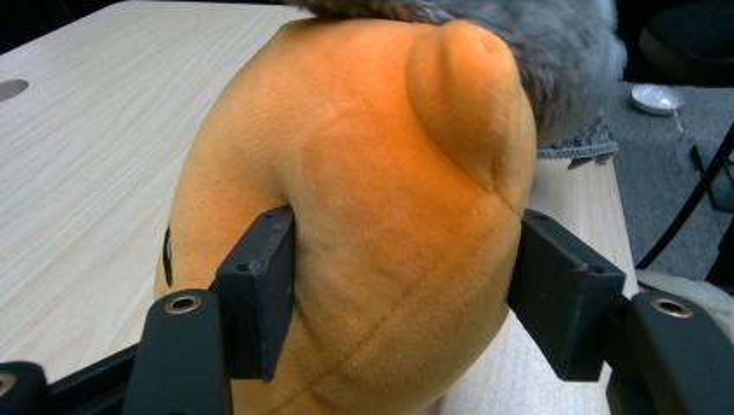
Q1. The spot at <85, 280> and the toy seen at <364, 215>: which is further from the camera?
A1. That would be the spot at <85, 280>.

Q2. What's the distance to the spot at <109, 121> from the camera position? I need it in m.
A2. Roughly 0.300 meters.

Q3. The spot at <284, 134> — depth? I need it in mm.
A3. The depth is 83 millimeters.

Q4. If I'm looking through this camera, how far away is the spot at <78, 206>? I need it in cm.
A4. 23.3 centimeters, roughly.

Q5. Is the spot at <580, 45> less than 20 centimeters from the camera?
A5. Yep.

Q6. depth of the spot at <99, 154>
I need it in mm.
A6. 270 millimeters from the camera.

